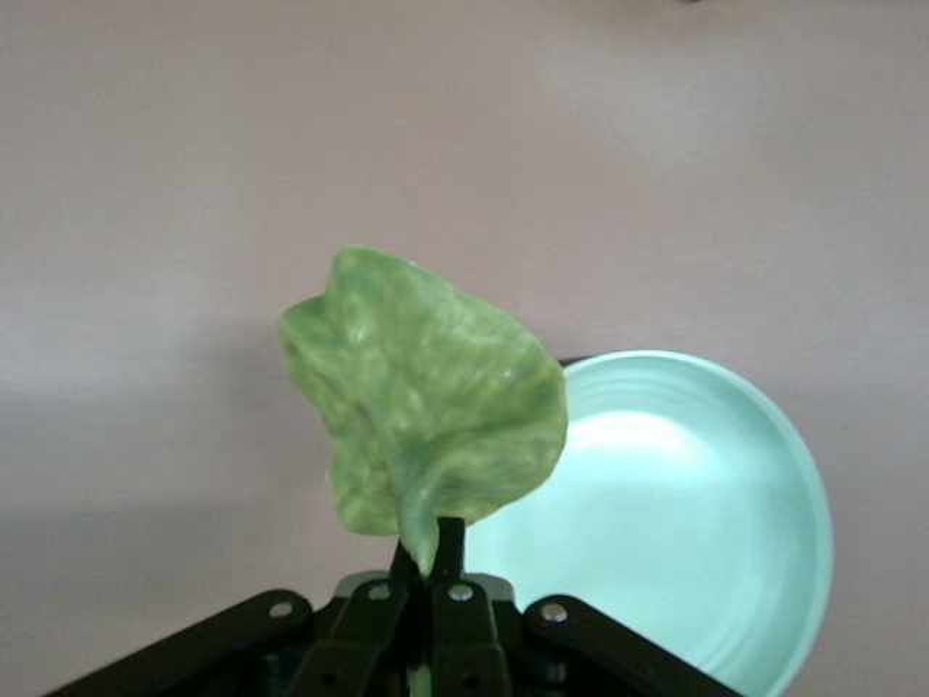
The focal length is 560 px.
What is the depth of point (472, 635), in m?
0.097
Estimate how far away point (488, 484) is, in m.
0.140
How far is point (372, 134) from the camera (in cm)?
29.3
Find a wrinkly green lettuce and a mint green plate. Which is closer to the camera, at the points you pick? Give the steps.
Wrinkly green lettuce: pixel (437, 395), depth ≈ 13.4 cm
Mint green plate: pixel (678, 516), depth ≈ 29.1 cm
Depths: 13.4 < 29.1
Closer: wrinkly green lettuce
